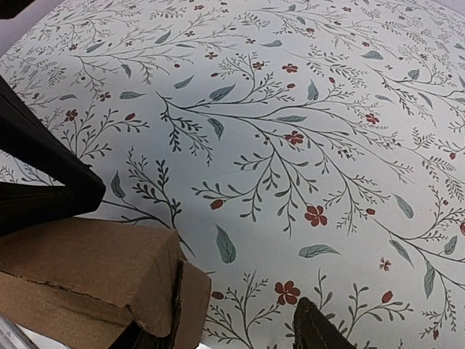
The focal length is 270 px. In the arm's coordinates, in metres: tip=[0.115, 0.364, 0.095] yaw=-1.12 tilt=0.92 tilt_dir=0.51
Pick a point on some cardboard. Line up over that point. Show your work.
Cardboard: at (72, 280)
Going straight down, the gripper lands at: (238, 308)
Error right in the picture: about -0.043 m
Error up in the picture: about 0.007 m
Picture right, in the arm's axes = (cos(yaw), sin(yaw)) = (cos(-1.12), sin(-1.12)) = (0.436, -0.900)
Picture up, in the arm's axes = (-sin(yaw), cos(yaw)) = (0.900, 0.436)
Move = error right * picture right + error up * picture up = -0.043 * (0.436, -0.900) + 0.007 * (0.900, 0.436) = (-0.012, 0.042) m
Goal = tip + move = (0.115, 0.364) + (-0.012, 0.042) = (0.103, 0.406) m
Distance to move = sqrt((-0.012)^2 + 0.042^2) = 0.044 m
Lined up before moving (within 0.02 m)? 0.044 >= 0.02, so no
